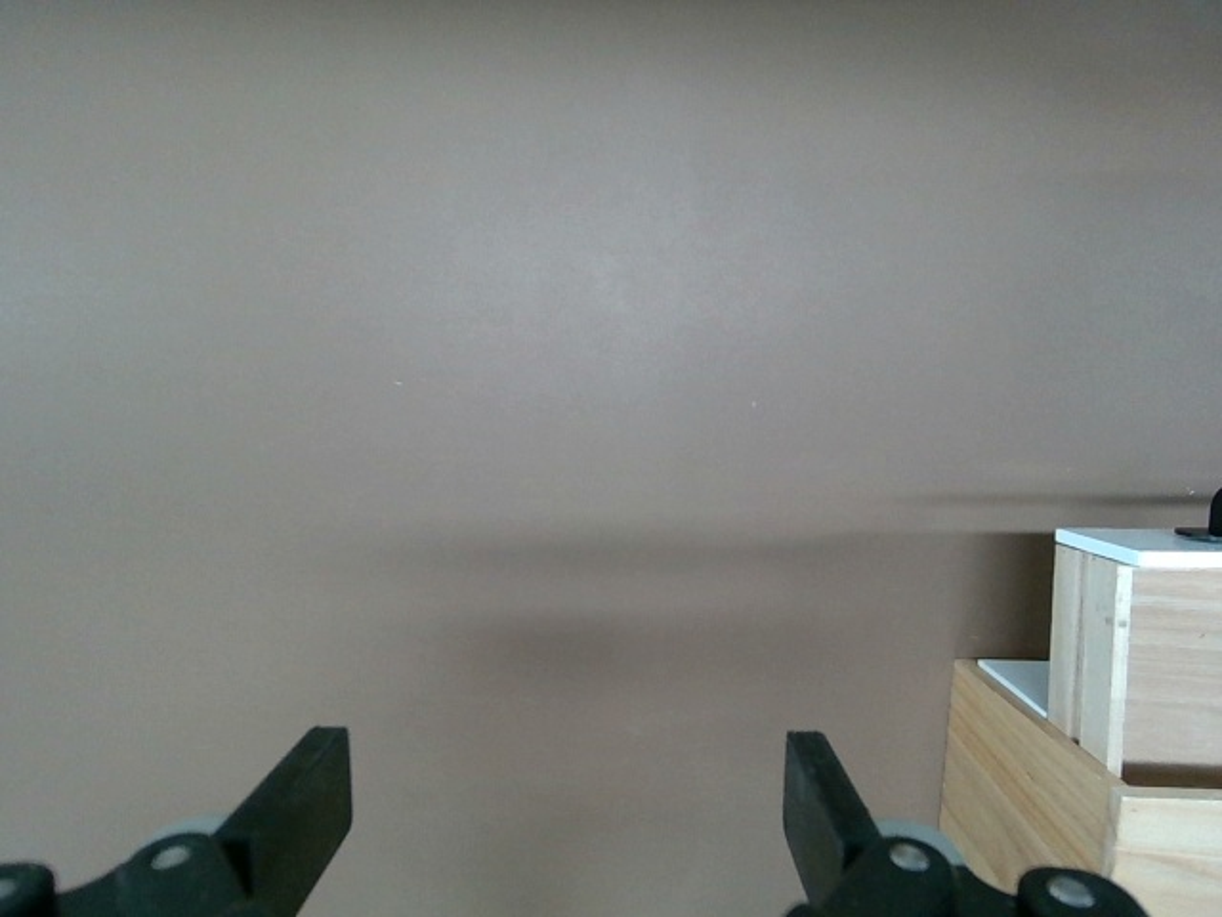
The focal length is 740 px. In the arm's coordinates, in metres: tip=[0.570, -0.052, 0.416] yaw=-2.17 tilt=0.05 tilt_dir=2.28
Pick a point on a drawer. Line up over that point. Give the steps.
Drawer: at (1146, 650)
Spot straight below the gripper: (611, 472)
Offset right in the picture ~ 0.324 m
Offset up in the picture ~ -0.092 m
Picture right, in the arm's axes = (cos(yaw), sin(yaw)) = (cos(-2.17), sin(-2.17)) = (-0.564, -0.826)
Picture up, in the arm's axes = (-sin(yaw), cos(yaw)) = (0.826, -0.564)
Move = offset right * picture right + offset up * picture up = 0.324 * (-0.564, -0.826) + (-0.092) * (0.826, -0.564) = (-0.259, -0.216) m
Target = tip + move = (0.570, -0.052) + (-0.259, -0.216) = (0.311, -0.268) m
Distance to move = sqrt((-0.259)**2 + (-0.216)**2) = 0.337 m
Lined up already (within 0.02 m)? 0.337 >= 0.02, so no
